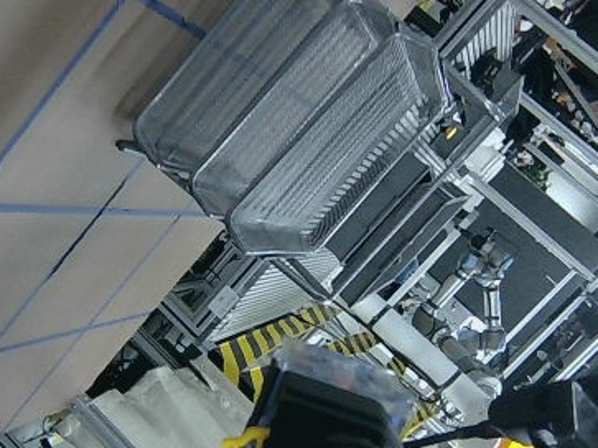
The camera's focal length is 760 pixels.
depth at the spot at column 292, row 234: 93.4 cm.
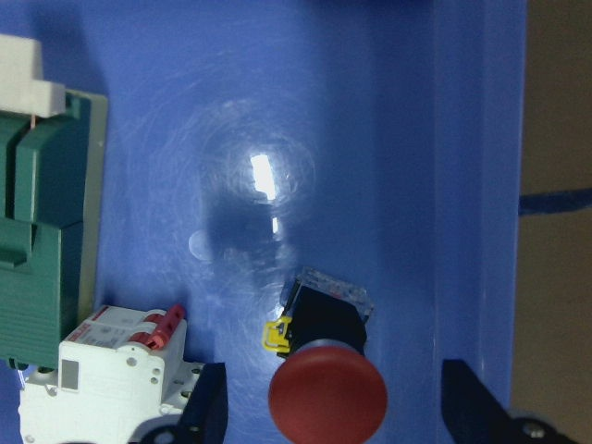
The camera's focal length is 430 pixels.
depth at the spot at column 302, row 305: 17.3 cm.
